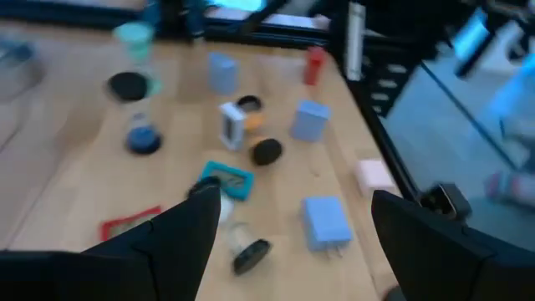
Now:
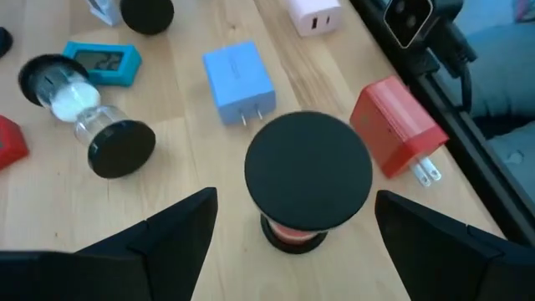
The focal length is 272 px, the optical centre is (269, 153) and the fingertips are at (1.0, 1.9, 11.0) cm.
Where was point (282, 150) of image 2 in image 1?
out of view
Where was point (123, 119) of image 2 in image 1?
[258, 239]
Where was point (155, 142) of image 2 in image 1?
[267, 254]
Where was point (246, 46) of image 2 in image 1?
[334, 200]
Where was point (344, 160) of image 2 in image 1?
out of view
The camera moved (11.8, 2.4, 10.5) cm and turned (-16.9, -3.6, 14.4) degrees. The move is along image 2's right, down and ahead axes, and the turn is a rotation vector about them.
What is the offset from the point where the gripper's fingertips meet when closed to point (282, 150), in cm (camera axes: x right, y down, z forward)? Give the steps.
In image 1: out of view, so can't triangulate
Depth ≈ 9.7 cm
Right of the camera = (x − centre x) × depth / focal length = (282 − 269) × 9.7 / 272 = 0.5 cm
Down from the camera = (y − centre y) × depth / focal length = (150 − 153) × 9.7 / 272 = -0.1 cm
Offset = (right, down, depth) − fingertips = (0.5, -0.1, 9.7) − (1.0, 1.9, 11.0) = (-0.5, -2.0, -1.3) cm
If I closed now, would that point be between the fingertips? no
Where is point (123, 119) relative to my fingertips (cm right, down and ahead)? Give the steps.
In image 1: (258, 239)
Lens distortion: small
With the camera's turn undone = (258, 239) rotated by (16.9, 3.6, -14.4) degrees = (286, 155)
Parallax in x = 286 − 123 = 163 px
Pixels from centre = 286 − 269 = 17 px
Depth = (focal length × move right − pixels from centre × move ahead) / parallax = (272 × 11.8 − 17 × 10.5) / 163 = (3209.6 − 178.5) / 163 = 3031.1 / 163 = 18.6 cm
Right of the camera = (x − centre x) × depth / focal length = (123 − 269) × 18.6 / 272 = -10.0 cm
Down from the camera = (y − centre y) × depth / focal length = (119 − 153) × 18.6 / 272 = -2.3 cm
Offset = (right, down, depth) − fingertips = (-10.0, -2.3, 18.6) − (1.0, 1.9, 11.0) = (-11.0, -4.2, 7.6) cm
If I closed now, would that point be between the fingertips? no
